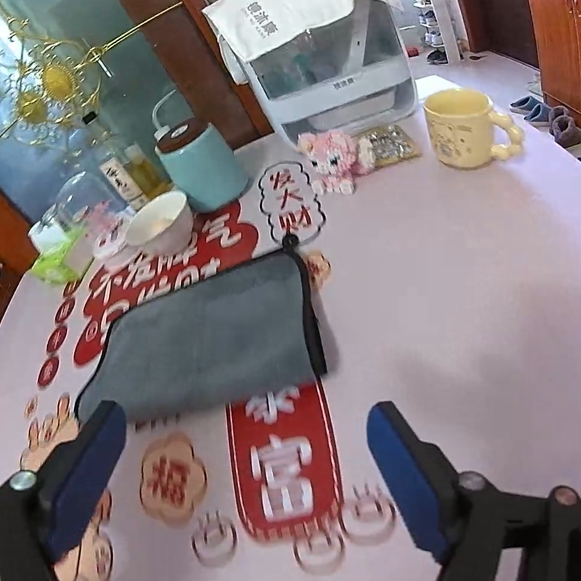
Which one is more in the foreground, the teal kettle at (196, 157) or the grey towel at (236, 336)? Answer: The grey towel.
